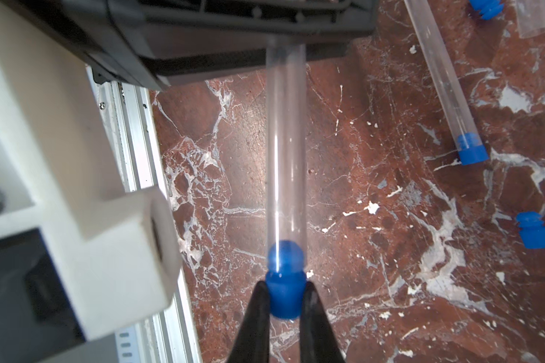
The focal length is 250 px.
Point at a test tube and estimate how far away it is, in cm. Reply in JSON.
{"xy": [472, 149], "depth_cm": 17.7}
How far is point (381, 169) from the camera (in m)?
0.211
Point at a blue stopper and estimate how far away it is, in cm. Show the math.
Position in the image: (284, 280)
Opposite edges: (265, 279), (306, 279)
Apparent size = 306 - 265 = 41 px
Real size ~ 1.4 cm
Depth = focal length * real size / apparent size = 250 * 1.4 / 41 = 8.5 cm
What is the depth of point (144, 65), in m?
0.084
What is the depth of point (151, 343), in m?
0.296
